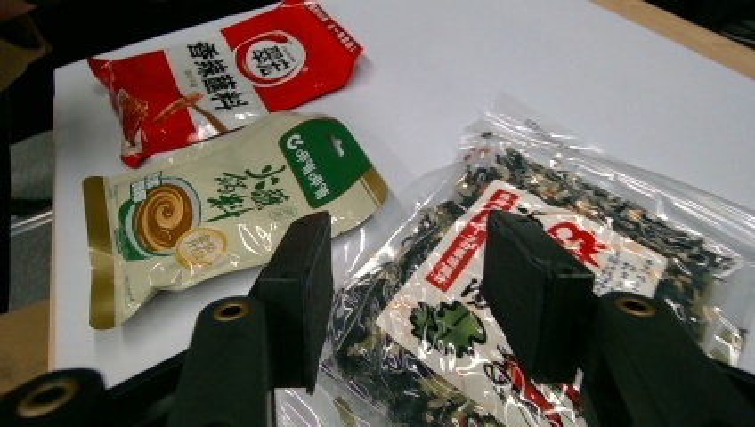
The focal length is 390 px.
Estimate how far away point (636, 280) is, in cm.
19.1
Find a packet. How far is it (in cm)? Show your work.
Position in the image: (189, 217)
Endpoints: (92, 255), (358, 146)
Size in pixels = √((358 − 92)² + (255 − 146)²) = 287 px
Real size ≈ 17.7 cm
Depth = focal length × real size / size in pixels = 390 × 17.7 / 287 = 24.1 cm
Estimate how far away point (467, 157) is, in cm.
25.5
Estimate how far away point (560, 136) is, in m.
0.274
